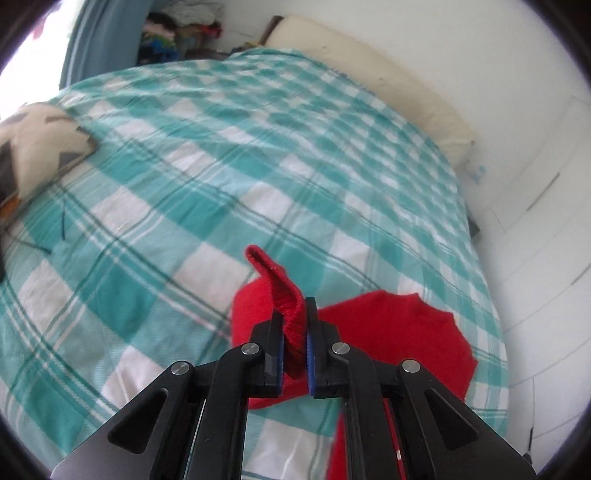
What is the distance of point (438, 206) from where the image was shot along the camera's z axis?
0.90m

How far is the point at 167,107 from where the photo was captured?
17.27 inches

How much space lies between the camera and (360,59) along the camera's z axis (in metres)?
1.05

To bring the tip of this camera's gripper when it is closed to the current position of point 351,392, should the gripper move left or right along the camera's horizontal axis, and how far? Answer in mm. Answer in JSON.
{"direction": "right", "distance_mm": 17}

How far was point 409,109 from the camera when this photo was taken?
3.775 ft

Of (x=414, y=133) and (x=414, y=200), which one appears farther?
(x=414, y=133)

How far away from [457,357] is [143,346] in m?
0.57

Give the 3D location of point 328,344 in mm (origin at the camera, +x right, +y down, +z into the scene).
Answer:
(13, 36, 77)

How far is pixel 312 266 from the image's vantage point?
34.3 cm

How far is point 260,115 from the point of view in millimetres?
606

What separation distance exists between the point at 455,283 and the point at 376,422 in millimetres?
686

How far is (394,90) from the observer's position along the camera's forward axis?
3.634ft

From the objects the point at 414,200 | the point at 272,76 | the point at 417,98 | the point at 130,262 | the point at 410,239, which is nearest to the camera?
the point at 130,262

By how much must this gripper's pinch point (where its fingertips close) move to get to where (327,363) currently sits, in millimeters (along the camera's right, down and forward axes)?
(12, 5, -62)

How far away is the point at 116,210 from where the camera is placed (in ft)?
0.82

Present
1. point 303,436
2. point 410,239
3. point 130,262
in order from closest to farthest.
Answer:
1. point 303,436
2. point 130,262
3. point 410,239

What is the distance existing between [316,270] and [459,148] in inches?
62.96

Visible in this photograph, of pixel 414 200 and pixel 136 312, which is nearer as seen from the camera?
pixel 136 312

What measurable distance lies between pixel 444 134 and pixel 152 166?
166.7cm

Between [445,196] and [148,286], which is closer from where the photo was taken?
[148,286]

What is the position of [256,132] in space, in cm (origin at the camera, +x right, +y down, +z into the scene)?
(-9.3, -28.8, 52.8)

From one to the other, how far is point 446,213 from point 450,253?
386mm

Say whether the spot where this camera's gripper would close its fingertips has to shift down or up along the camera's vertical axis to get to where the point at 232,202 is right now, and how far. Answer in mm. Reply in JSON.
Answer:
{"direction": "up", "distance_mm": 101}

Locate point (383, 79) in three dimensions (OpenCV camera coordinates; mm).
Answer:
(585, -1054, 1088)

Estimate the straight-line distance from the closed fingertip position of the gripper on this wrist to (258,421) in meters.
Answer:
0.17

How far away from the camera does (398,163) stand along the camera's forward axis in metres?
0.95

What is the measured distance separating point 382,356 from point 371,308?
79 mm
